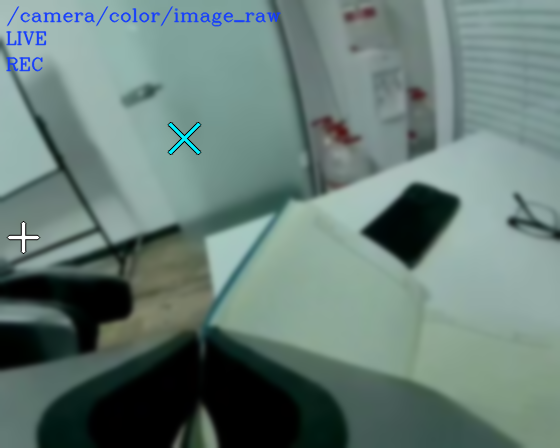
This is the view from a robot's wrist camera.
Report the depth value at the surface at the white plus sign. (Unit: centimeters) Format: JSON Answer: {"value_cm": 114.4}
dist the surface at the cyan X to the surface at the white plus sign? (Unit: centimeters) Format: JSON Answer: {"value_cm": 138.4}
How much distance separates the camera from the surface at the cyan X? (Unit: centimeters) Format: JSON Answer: {"value_cm": 118.5}
